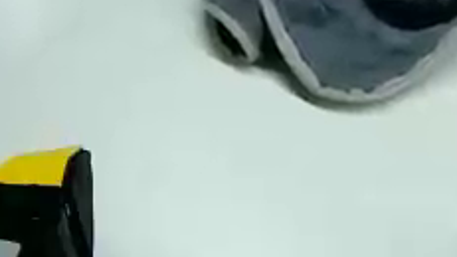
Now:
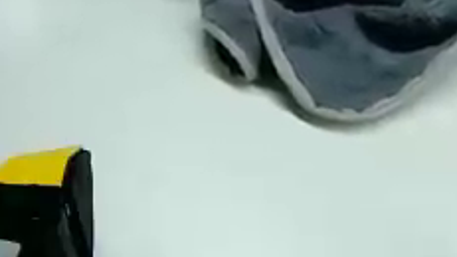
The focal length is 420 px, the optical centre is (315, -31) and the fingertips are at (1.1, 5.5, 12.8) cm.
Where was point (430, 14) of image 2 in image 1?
out of view
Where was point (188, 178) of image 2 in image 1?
[189, 166]
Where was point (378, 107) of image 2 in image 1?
[388, 87]
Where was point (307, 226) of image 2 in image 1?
[312, 215]
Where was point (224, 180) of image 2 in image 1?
[226, 167]
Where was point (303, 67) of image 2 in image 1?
[307, 47]
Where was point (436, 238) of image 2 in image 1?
[447, 226]
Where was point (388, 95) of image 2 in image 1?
[399, 74]
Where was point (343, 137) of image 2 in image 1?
[349, 118]
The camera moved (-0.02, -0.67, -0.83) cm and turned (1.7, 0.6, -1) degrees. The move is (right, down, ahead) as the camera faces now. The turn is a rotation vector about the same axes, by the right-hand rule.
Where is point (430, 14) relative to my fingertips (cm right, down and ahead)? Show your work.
In image 1: out of view, so can't triangulate
Depth by eye ≈ 24.0 cm
Right of the camera = (x − centre x) × depth / focal length = (430 − 315) × 24.0 / 420 = 6.6 cm
Down from the camera = (y − centre y) × depth / focal length = (14 − (-31)) × 24.0 / 420 = 2.6 cm
From the fingertips = (right, down, depth) − fingertips = (6.6, 2.6, 24.0) − (1.1, 5.5, 12.8) = (5.5, -2.9, 11.2) cm
Is that point where the fingertips would close? no
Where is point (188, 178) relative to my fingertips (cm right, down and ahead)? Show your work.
In image 1: (189, 166)
Lens distortion: too large to triangulate
Depth by eye ≈ 16.8 cm
Right of the camera ≈ -5.8 cm
Down from the camera ≈ 9.5 cm
From the fingertips = (right, down, depth) − fingertips = (-5.8, 9.5, 16.8) − (1.1, 5.5, 12.8) = (-6.9, 4.0, 4.0) cm
Is that point where the fingertips would close? no
